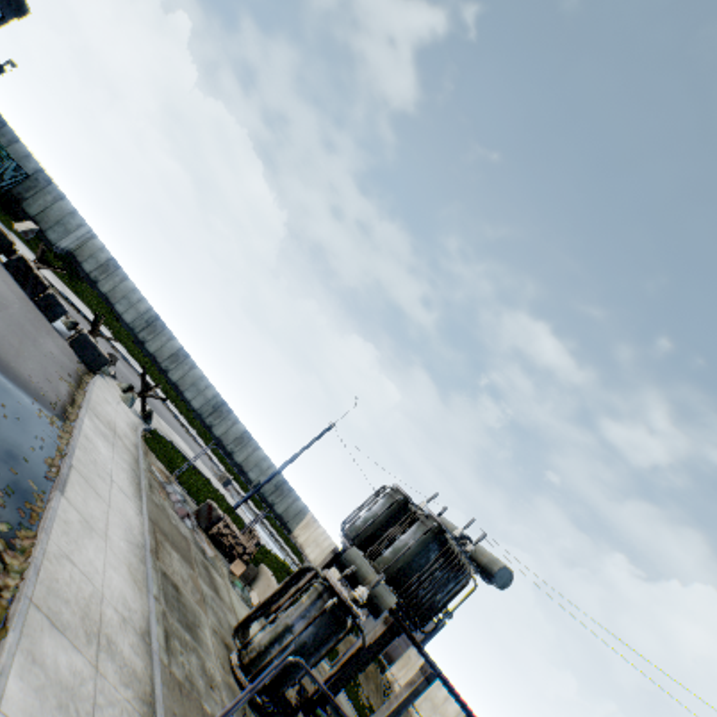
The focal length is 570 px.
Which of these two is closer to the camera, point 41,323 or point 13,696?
point 13,696

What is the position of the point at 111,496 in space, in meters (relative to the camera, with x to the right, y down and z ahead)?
(-6.04, 3.29, 13.55)

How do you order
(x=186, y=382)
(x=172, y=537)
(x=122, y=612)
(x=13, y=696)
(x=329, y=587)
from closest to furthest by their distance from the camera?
(x=13, y=696), (x=122, y=612), (x=329, y=587), (x=172, y=537), (x=186, y=382)

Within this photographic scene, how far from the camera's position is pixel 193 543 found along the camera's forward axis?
1837 cm

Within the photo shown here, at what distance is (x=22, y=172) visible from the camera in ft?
116

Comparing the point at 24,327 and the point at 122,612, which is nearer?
the point at 122,612

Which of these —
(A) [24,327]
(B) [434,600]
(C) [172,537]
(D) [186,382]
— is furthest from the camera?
(D) [186,382]

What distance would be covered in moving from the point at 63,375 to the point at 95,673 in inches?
510

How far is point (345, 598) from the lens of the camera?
44.6ft

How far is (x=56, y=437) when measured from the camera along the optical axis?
13325 mm

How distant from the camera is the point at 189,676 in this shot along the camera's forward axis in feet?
35.2

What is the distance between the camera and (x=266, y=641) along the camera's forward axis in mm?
13516

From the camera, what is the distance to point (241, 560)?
68.9 ft

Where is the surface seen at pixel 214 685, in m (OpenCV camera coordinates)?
(-2.93, 6.35, 11.63)

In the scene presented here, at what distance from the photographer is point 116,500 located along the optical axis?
45.1 ft

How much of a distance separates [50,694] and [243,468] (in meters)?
54.4

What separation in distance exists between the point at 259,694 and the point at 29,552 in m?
7.08

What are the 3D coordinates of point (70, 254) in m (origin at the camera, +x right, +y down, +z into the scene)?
(-27.20, -9.80, 49.98)

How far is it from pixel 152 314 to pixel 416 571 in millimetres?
42211

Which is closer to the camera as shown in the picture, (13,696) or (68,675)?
(13,696)

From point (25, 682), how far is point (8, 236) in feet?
67.8

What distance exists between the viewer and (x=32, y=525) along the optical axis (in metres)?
9.24

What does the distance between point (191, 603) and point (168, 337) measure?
44.2 m
